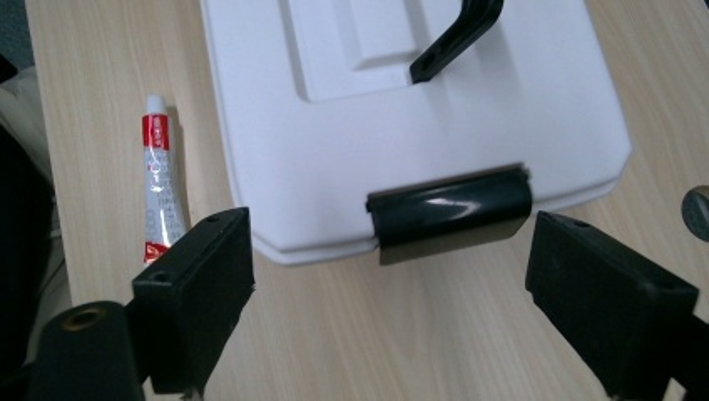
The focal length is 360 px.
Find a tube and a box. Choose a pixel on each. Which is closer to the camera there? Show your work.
Tube: pixel (161, 186), depth ≈ 27.8 cm
Box: pixel (402, 109), depth ≈ 15.6 cm
Depths: 15.6 < 27.8
Closer: box
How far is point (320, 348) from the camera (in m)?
0.277
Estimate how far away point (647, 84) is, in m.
0.327
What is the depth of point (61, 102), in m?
0.302
